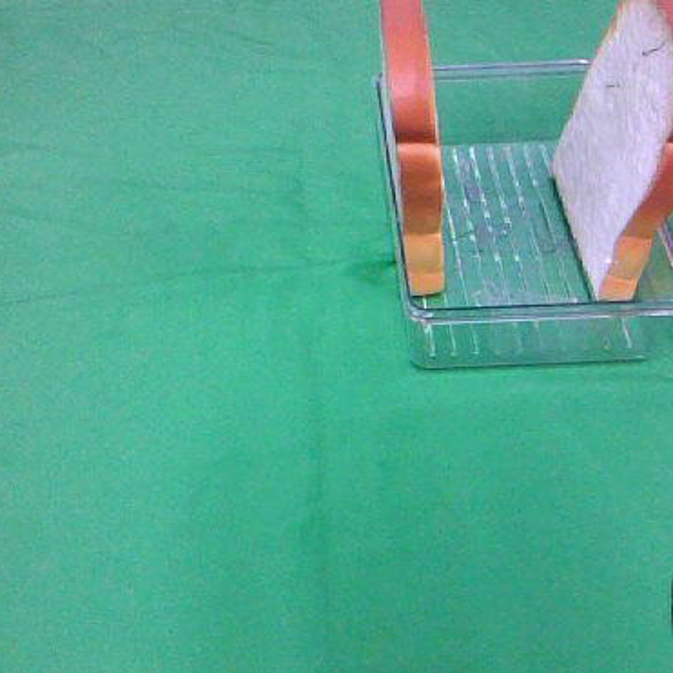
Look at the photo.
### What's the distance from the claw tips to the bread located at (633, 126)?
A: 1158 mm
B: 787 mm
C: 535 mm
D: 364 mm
D

